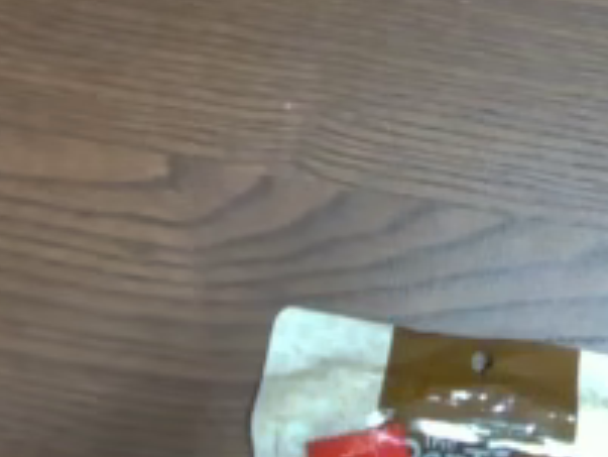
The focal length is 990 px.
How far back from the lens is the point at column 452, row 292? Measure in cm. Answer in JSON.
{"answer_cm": 36.7}
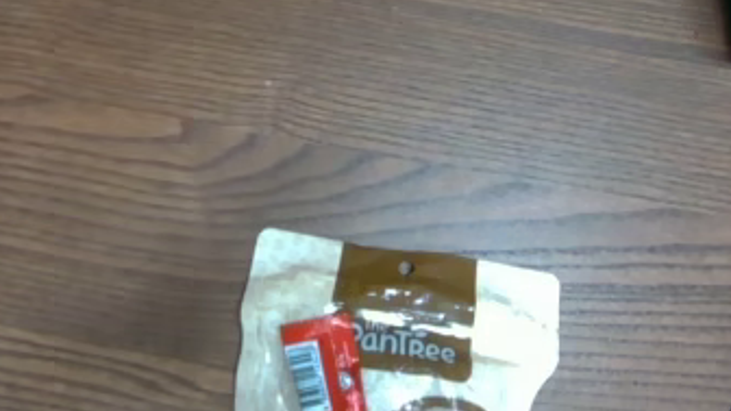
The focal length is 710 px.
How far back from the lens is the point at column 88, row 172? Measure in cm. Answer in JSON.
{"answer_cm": 36.7}
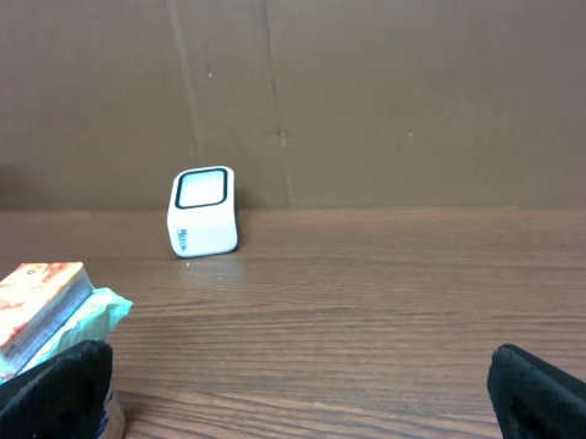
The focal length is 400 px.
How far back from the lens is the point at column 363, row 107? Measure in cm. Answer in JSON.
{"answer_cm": 56.9}
